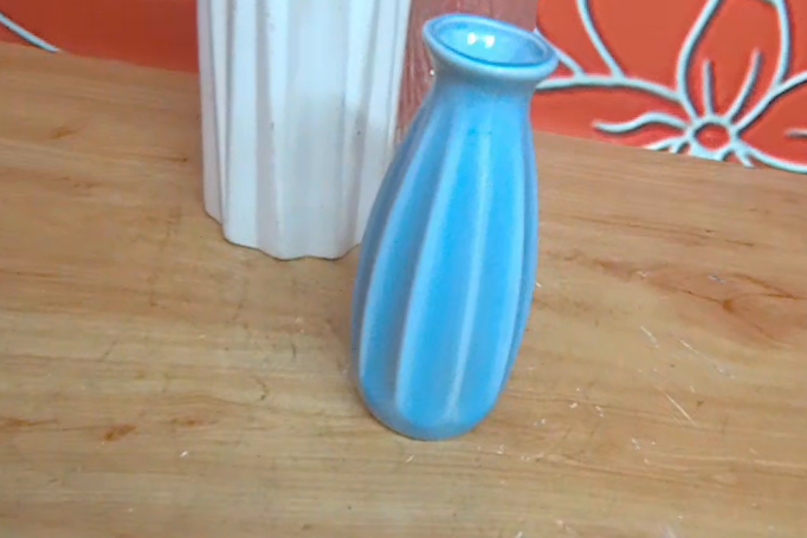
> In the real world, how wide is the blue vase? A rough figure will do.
5 centimetres
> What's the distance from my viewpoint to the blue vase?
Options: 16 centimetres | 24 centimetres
24 centimetres
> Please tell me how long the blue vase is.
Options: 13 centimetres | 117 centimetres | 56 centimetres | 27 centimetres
13 centimetres
